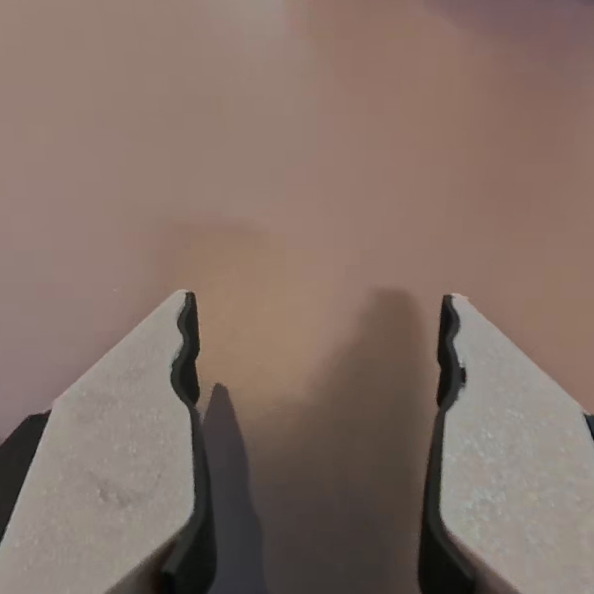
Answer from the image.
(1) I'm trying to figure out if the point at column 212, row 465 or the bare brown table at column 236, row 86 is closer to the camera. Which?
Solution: point at column 212, row 465
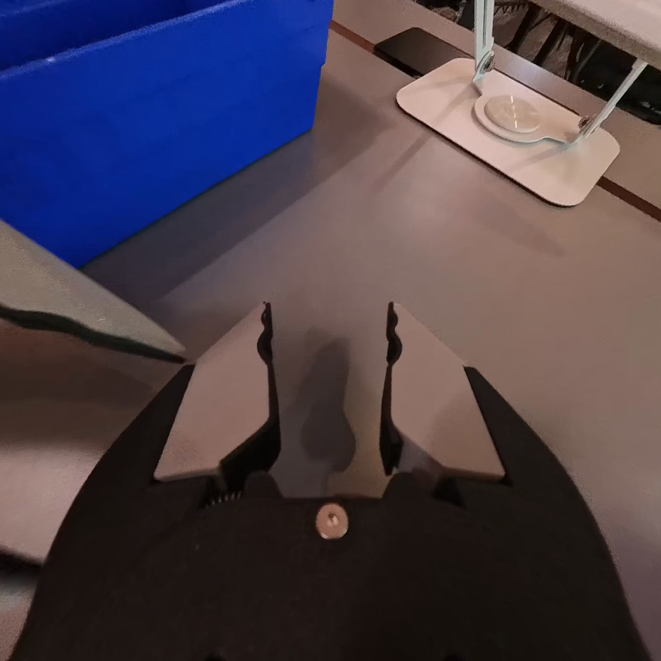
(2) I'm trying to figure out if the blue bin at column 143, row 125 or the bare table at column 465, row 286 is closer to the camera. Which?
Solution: blue bin
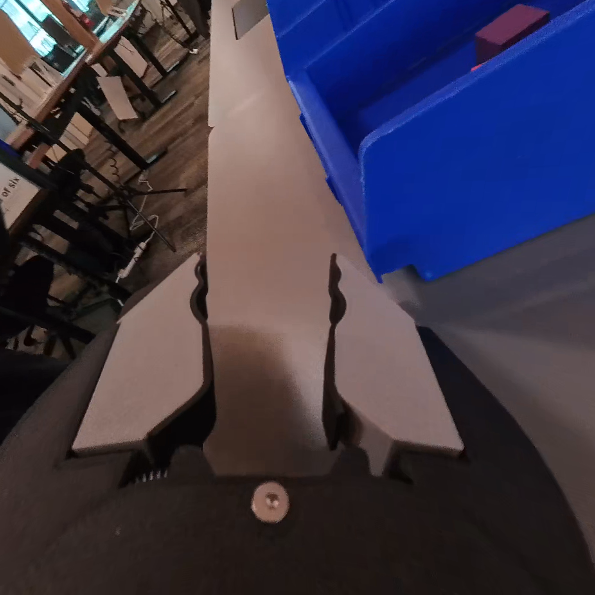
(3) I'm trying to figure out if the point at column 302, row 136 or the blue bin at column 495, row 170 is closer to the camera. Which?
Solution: blue bin at column 495, row 170
